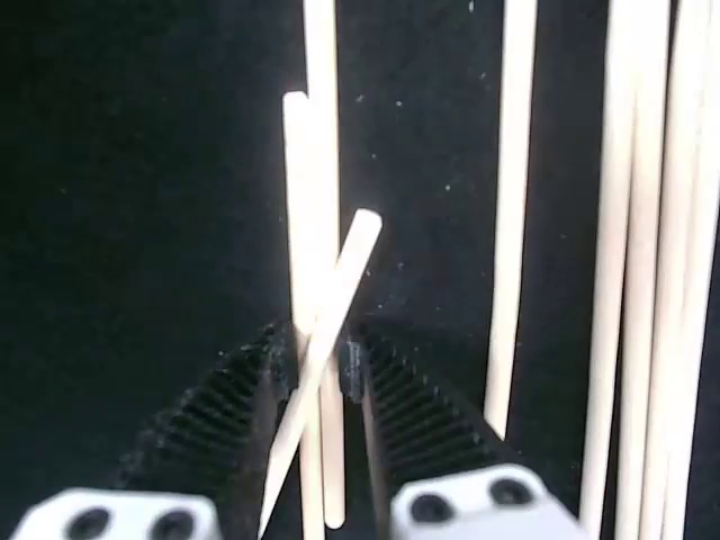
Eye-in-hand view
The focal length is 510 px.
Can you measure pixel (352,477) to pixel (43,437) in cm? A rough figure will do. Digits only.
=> 8
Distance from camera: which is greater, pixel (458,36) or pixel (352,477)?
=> pixel (352,477)
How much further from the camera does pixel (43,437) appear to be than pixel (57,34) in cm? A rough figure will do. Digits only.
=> 3
